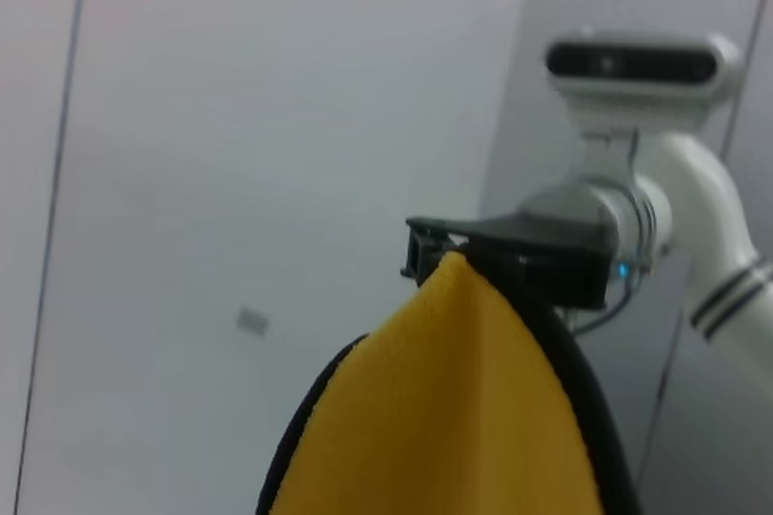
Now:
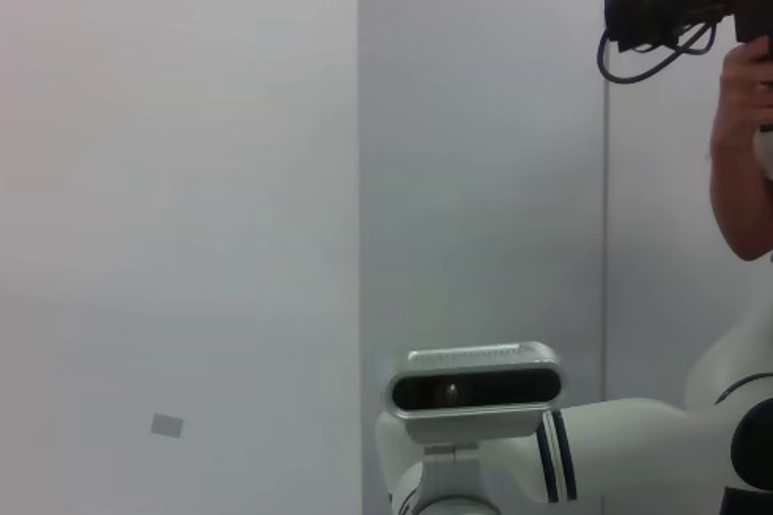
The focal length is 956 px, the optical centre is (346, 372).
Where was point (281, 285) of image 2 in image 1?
[397, 196]
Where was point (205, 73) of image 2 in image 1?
out of view
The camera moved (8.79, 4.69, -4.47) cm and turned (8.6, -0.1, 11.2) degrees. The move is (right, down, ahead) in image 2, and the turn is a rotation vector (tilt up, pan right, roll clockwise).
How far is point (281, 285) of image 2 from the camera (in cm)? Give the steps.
Same point in image 1: (397, 196)
Lens distortion: small
Without the rotation = (397, 196) rotated by (-8.6, 0.1, -11.2) degrees = (377, 334)
Shift in x = 377 - 281 = 96 px
Pixels from centre = 377 - 346 = 31 px
Depth = (focal length * move right - pixels from centre * move ahead) / shift = (956 * 8.79 - 31 * (-4.47)) / 96 = (8403.24 - (-138.57)) / 96 = 8541.81 / 96 = 89.0 cm
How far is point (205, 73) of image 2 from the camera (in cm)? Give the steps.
Same point in image 1: out of view, so can't triangulate
Estimated depth ~ 86.4 cm
